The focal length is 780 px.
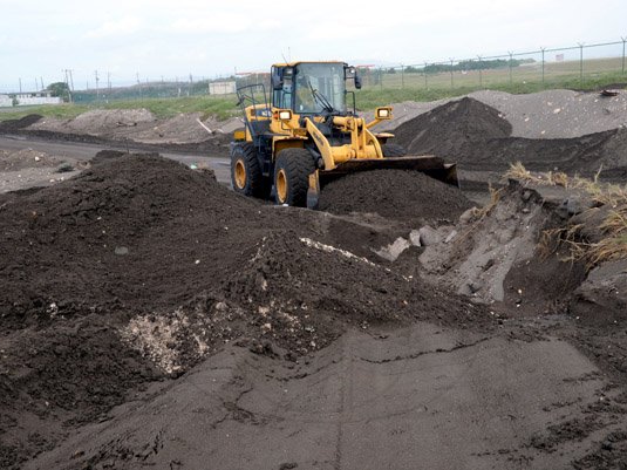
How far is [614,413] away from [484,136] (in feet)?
61.3

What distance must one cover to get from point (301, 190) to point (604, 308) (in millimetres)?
7581

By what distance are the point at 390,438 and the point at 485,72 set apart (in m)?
58.1

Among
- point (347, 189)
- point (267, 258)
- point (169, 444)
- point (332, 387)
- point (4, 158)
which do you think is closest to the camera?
point (169, 444)

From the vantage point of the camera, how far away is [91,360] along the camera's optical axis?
668 cm

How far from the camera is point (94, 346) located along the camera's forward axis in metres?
6.82

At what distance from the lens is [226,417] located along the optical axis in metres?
5.46

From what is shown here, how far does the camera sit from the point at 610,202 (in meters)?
9.04

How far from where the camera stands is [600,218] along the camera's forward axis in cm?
886

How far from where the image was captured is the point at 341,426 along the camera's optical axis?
5.37 meters

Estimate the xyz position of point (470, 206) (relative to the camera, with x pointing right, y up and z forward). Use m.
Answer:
(2.76, 0.49, 13.64)

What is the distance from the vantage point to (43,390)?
6209 millimetres

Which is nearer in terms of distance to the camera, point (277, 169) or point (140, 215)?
point (140, 215)

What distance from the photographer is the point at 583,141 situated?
2056 cm

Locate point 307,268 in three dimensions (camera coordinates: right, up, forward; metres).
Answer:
(-0.06, -0.35, 7.96)

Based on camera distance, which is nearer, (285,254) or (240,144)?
(285,254)

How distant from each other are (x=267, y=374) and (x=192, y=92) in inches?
2798

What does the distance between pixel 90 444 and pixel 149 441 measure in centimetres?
51

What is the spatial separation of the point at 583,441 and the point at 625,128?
659 inches

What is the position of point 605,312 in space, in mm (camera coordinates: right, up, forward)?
(2814, -746, 7482)

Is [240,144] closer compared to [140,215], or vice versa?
[140,215]

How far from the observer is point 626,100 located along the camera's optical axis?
21540 mm

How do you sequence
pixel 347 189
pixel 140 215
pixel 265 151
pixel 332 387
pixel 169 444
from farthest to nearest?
pixel 265 151 → pixel 347 189 → pixel 140 215 → pixel 332 387 → pixel 169 444
